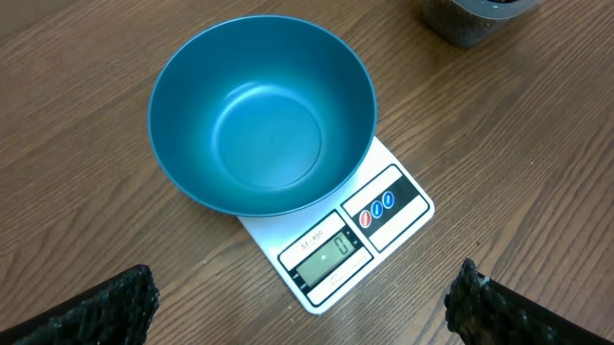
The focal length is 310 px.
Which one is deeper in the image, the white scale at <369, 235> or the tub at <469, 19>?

the tub

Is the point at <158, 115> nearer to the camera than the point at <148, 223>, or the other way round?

the point at <158, 115>

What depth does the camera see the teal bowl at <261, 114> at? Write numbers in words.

twelve inches

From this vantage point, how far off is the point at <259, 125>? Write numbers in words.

twelve inches

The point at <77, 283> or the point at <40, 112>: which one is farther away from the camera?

the point at <40, 112>

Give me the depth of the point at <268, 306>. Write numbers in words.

eleven inches

